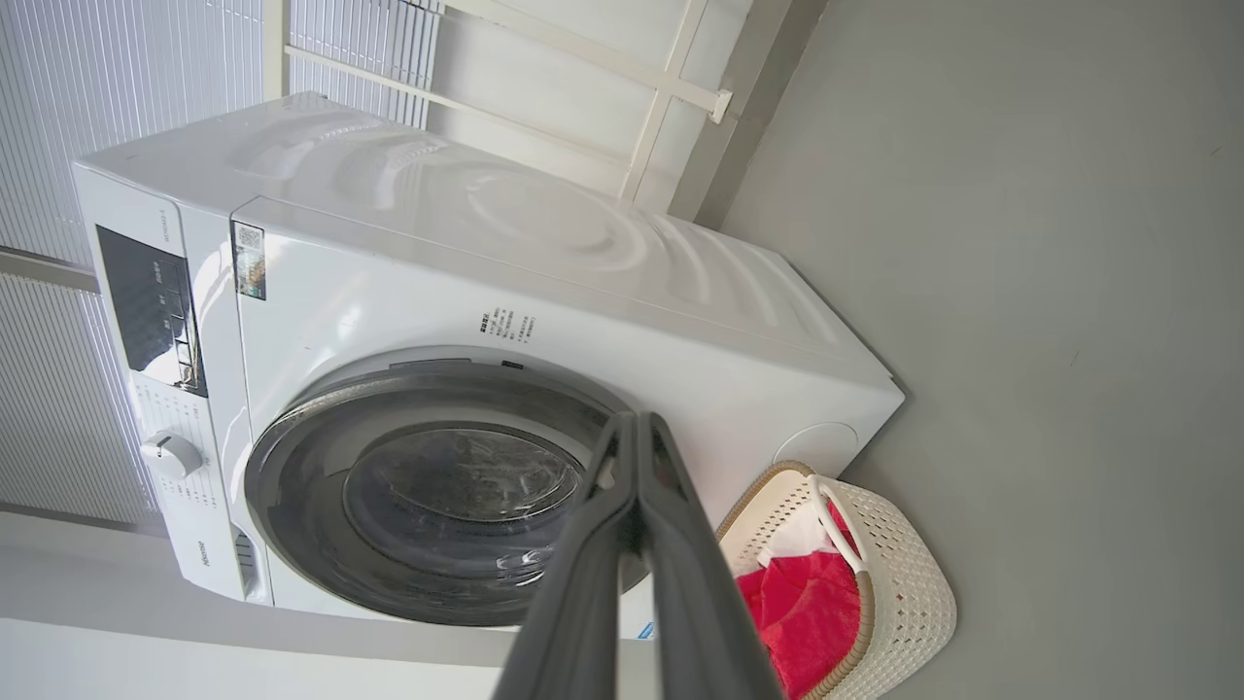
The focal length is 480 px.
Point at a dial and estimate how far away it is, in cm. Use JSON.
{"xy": [169, 453], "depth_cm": 49.4}
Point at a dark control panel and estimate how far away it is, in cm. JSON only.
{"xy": [151, 310], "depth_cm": 42.2}
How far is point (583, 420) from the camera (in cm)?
45.1
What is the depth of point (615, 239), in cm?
60.7
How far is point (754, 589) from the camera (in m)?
0.575
